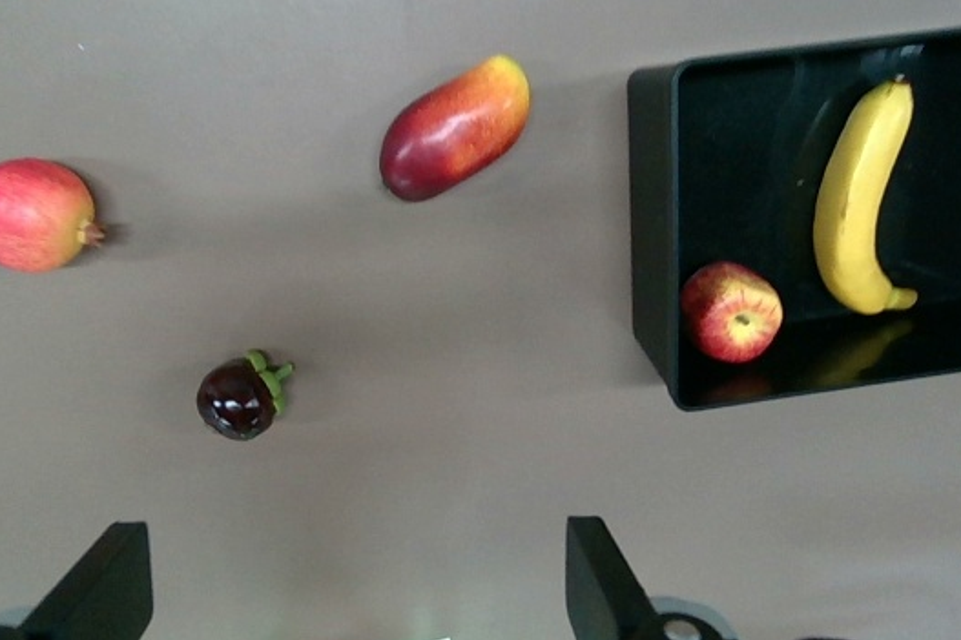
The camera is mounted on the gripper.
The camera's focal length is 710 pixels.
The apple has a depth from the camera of five hundred thirteen millimetres.
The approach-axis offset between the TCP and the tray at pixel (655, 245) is three hundred thirty-eight millimetres.
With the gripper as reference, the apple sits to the right.
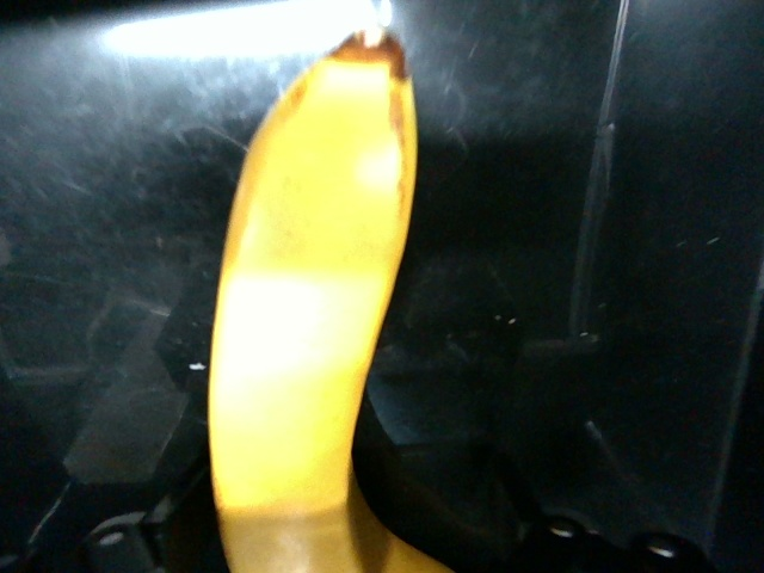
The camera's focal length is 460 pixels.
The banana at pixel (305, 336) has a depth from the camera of ninety-eight millimetres.
